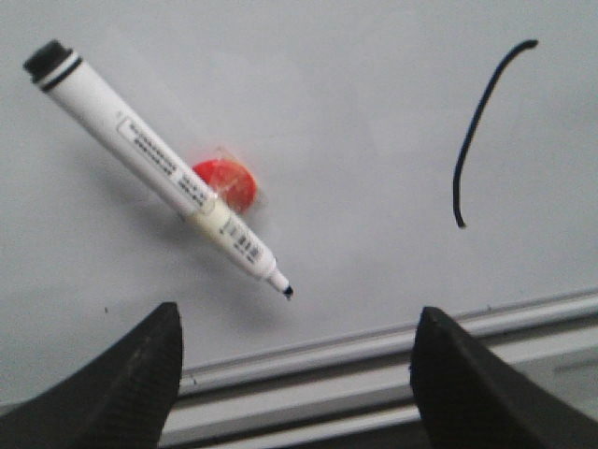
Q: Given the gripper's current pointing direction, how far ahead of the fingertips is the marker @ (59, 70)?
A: 4.0 centimeters.
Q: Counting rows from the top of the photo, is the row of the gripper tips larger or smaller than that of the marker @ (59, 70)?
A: Larger.
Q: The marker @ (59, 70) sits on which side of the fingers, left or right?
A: Left.
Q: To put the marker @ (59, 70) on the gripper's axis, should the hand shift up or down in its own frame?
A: Up.
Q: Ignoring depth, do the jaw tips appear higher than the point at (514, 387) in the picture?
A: Yes.
